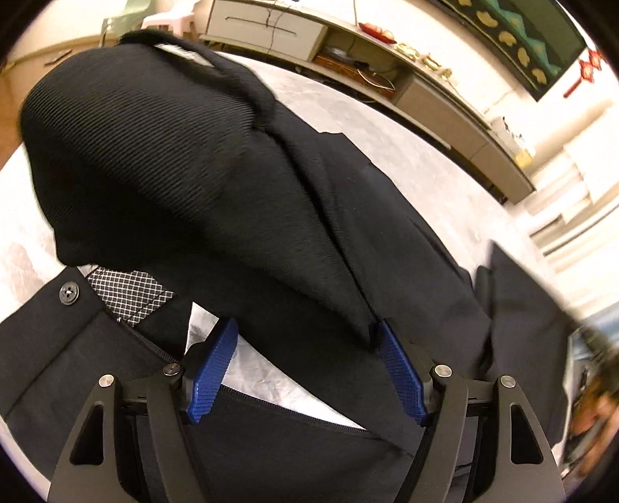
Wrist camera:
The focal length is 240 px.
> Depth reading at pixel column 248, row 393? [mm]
106
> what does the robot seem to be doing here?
handling clothes, maybe folding them
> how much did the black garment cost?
can't tell from the photo
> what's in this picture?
a gripper with blue pads is over some black clothing spread on a pale marbled surface, with a low cabinet and a wall-mounted screen in the background.
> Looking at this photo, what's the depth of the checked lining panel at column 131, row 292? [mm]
106
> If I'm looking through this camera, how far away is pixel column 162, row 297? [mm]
111
